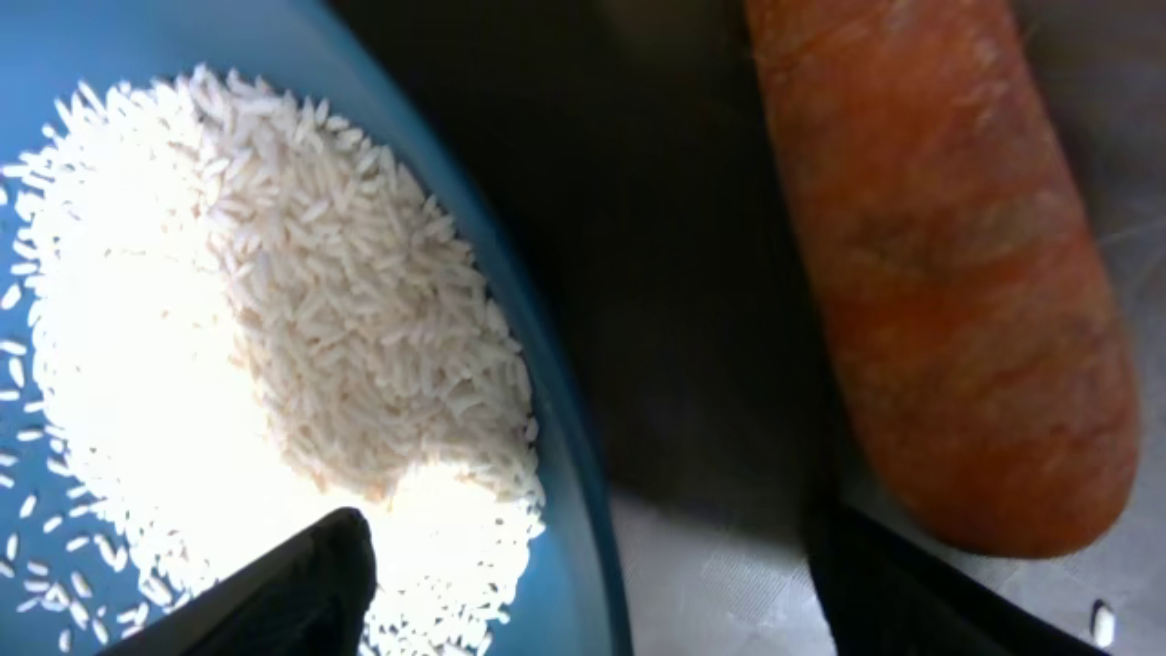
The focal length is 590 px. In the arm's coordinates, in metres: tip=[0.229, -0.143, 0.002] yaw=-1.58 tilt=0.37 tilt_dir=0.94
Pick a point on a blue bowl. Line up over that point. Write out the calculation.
Blue bowl: pixel (128, 39)
Going straight down, the gripper lands at: (597, 511)
Offset right in the picture ≈ -0.081 m
Offset up in the picture ≈ 0.079 m
Picture right, in the arm's axes = (cos(yaw), sin(yaw)) = (cos(-1.58), sin(-1.58)) = (-0.009, -1.000)
Picture up, in the arm's axes = (-sin(yaw), cos(yaw)) = (1.000, -0.009)
Move = offset right · picture right + offset up · picture up = -0.081 · (-0.009, -1.000) + 0.079 · (1.000, -0.009) = (0.080, 0.080) m
Target = tip + move = (0.229, -0.143) + (0.080, 0.080) = (0.309, -0.063) m
Distance to move = √(0.080² + 0.080²) = 0.113 m
Lined up to begin with (within 0.02 m)? 0.113 ≥ 0.02, so no
